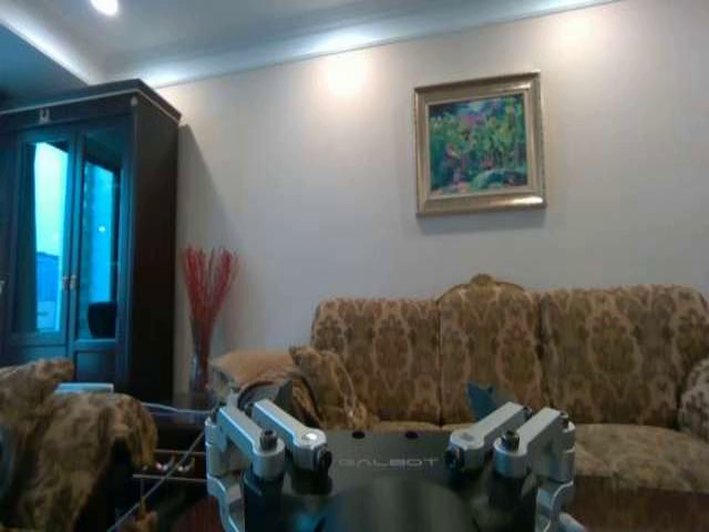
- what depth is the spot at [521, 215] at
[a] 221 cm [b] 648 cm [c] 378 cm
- a
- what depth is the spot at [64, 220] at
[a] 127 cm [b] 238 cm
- b
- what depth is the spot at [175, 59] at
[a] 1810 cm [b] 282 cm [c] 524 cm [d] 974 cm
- b
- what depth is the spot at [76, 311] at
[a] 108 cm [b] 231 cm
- b
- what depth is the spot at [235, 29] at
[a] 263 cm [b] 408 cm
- a
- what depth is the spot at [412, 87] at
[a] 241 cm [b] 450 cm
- a
